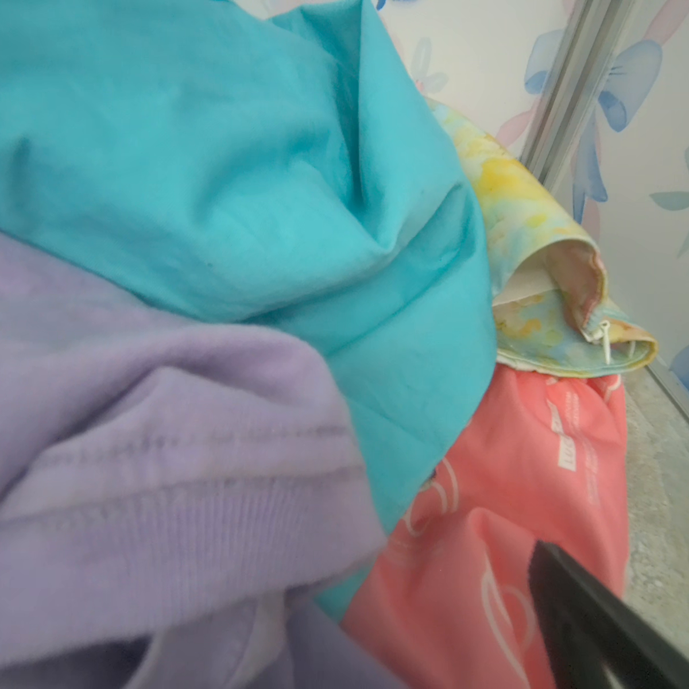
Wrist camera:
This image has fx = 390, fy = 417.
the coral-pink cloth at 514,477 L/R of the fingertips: right
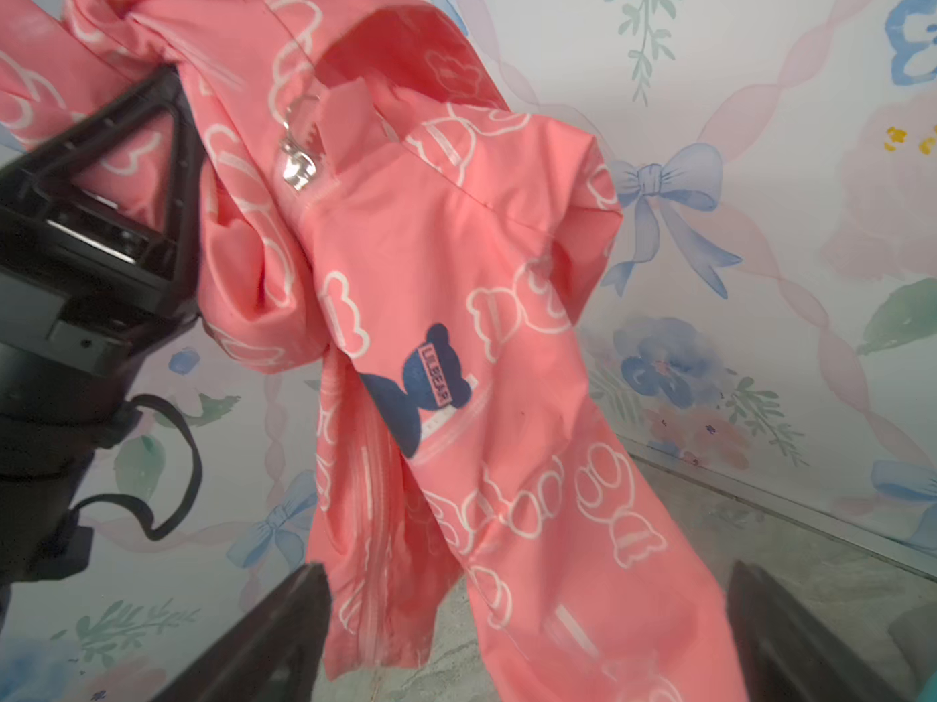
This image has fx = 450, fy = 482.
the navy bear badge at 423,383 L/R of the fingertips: left
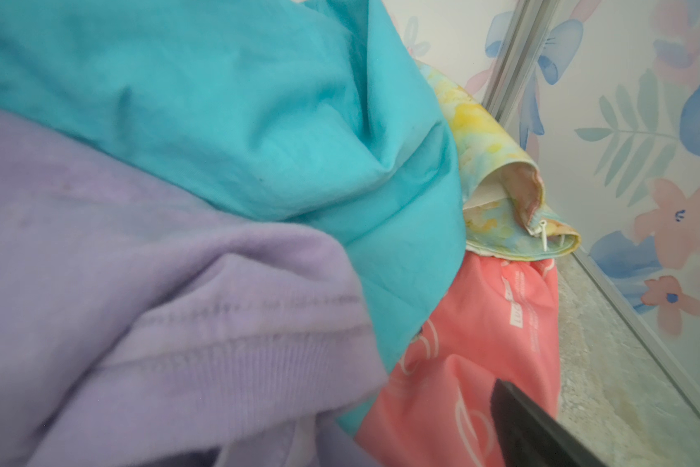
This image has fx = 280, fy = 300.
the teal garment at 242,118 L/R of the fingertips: left
